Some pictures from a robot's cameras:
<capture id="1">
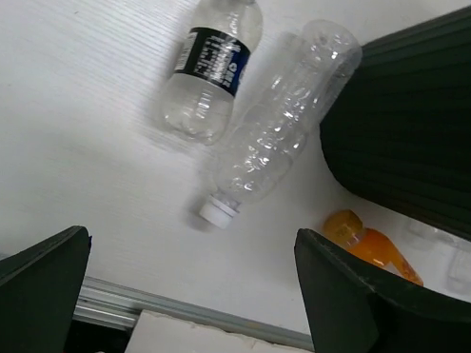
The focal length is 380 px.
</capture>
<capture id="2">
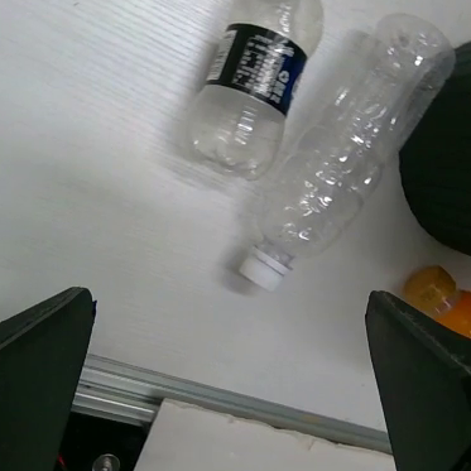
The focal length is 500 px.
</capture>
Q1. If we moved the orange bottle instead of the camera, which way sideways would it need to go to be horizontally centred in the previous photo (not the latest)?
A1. Left.

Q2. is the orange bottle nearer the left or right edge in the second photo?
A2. Right.

